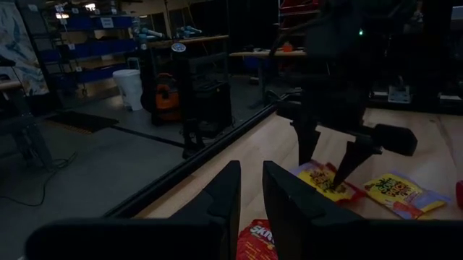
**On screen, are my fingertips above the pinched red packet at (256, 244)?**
yes

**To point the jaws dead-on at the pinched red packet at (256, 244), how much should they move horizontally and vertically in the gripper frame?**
right 1.6 centimetres, then down 15.2 centimetres

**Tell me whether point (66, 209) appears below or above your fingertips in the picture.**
below

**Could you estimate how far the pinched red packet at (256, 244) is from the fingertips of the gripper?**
18.6 centimetres

